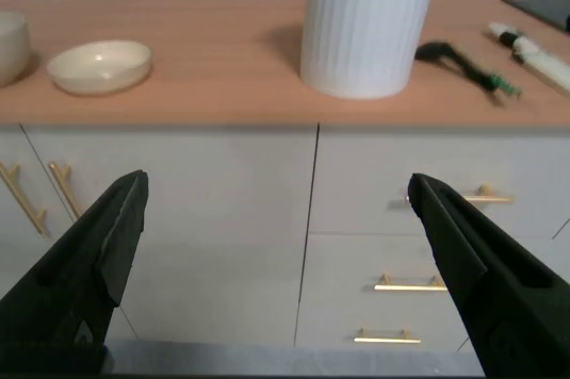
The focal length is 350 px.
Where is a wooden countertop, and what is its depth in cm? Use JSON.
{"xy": [225, 101], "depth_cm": 41.5}
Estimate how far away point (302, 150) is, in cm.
44.5
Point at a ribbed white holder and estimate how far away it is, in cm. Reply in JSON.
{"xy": [361, 43], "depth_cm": 36.1}
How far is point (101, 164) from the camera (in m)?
0.49
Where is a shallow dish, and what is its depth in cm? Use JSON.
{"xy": [99, 64], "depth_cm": 49.9}
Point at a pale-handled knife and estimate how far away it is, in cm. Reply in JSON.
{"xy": [544, 64], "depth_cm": 45.3}
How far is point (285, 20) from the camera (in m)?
0.63
